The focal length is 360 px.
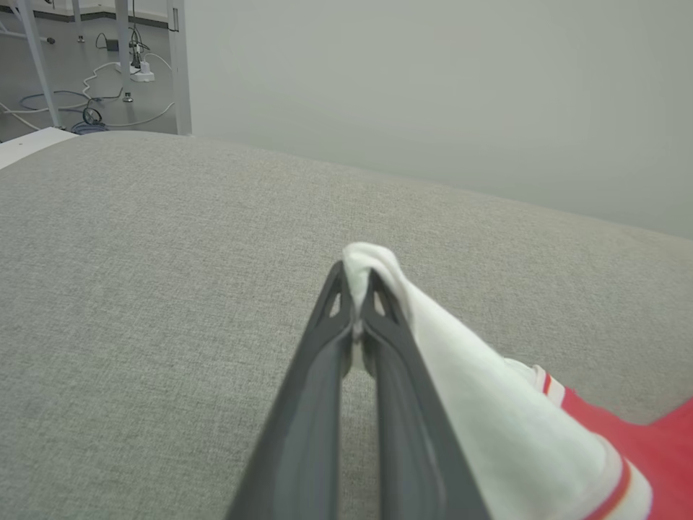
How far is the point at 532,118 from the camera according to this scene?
597 millimetres

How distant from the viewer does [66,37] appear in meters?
1.904

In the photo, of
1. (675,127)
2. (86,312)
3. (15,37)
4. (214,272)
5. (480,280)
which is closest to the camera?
(86,312)

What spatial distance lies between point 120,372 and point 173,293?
0.182ft

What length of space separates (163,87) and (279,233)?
1724 millimetres

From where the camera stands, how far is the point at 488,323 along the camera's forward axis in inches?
9.66

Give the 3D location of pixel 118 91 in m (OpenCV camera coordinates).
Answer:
(-0.987, -0.729, 1.445)

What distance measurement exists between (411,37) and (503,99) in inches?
7.35

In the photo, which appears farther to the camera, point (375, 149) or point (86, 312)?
point (375, 149)

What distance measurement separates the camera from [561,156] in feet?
2.080

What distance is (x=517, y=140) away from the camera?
0.623m

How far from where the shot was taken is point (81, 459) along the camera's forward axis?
147 mm

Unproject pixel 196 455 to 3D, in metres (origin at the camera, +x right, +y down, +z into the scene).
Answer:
(-0.068, 0.088, 0.158)

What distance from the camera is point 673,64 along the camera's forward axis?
525 millimetres

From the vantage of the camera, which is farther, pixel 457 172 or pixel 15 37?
pixel 15 37

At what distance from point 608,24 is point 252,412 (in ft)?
2.278

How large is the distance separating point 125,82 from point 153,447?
1738 millimetres

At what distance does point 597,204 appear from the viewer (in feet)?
2.262

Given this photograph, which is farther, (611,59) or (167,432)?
(611,59)

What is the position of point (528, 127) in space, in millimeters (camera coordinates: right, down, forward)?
(319, -233, 607)

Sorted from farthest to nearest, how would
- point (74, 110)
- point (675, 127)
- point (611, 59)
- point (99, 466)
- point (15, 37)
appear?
point (15, 37) → point (74, 110) → point (675, 127) → point (611, 59) → point (99, 466)

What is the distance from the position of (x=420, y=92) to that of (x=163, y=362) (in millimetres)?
570

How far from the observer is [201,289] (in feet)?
0.731
